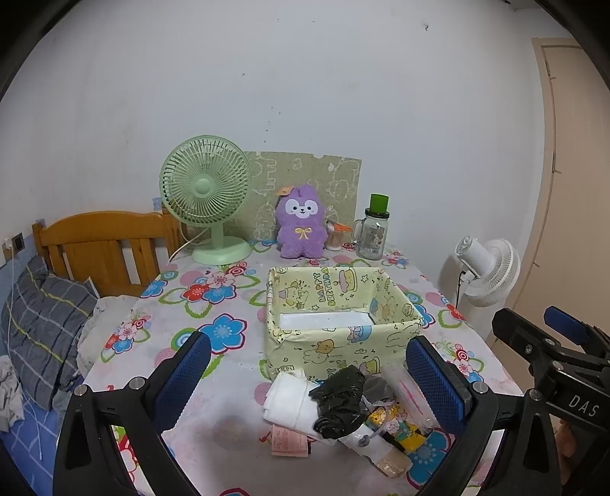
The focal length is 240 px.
**Would the purple plush toy near (303, 225) go between two walls 8 in apart? Write 1 for yes and 0 for no.**
1

**The white floor fan near (488, 267) vs the white folded cloth near (288, 401), which is nearer the lens?**
the white folded cloth

**Depth check: which is nearer the camera, the green desk fan near (208, 198) or the black crumpled bag near (339, 401)?**
the black crumpled bag

